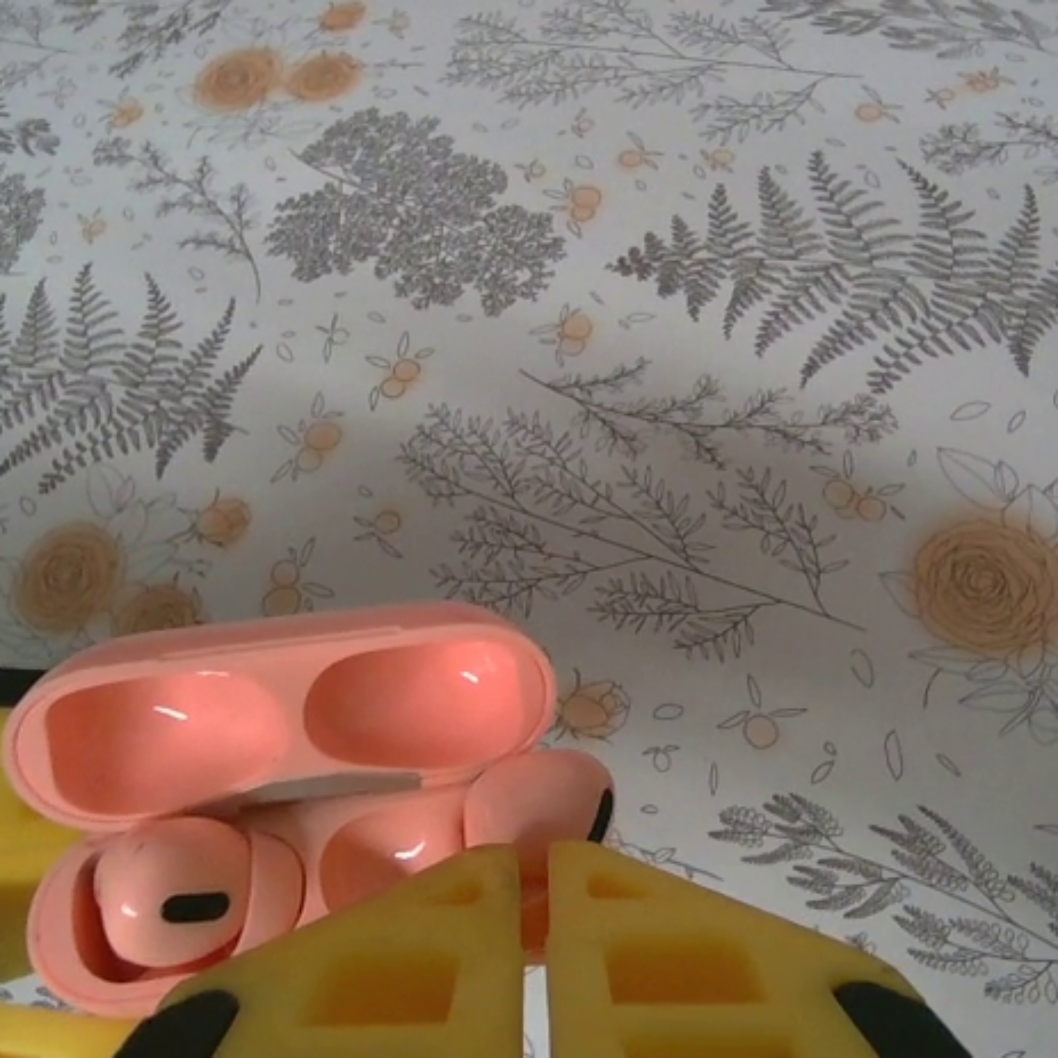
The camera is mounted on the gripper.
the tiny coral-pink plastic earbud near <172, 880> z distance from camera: 0.09 m
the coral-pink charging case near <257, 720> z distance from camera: 0.10 m
